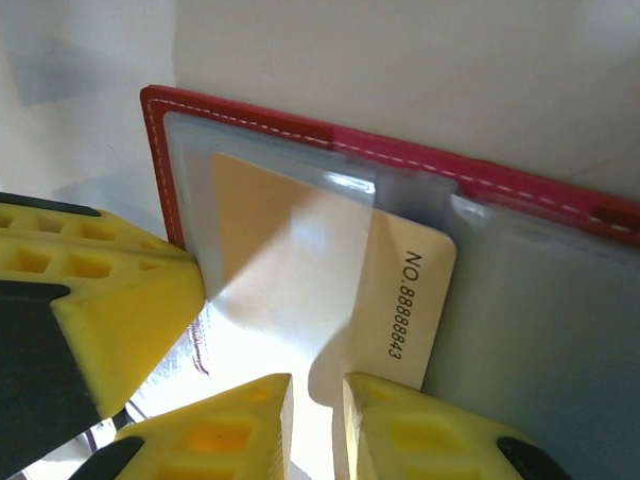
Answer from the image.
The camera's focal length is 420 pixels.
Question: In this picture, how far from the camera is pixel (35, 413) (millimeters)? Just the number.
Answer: 92

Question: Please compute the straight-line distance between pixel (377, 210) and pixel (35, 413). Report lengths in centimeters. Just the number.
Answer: 8.9

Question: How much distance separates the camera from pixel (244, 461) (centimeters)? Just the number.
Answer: 5.7

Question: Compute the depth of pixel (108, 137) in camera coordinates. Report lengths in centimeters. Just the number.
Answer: 14.0

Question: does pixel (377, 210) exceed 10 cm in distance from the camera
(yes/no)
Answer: No.

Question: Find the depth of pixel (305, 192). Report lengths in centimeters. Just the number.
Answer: 7.9

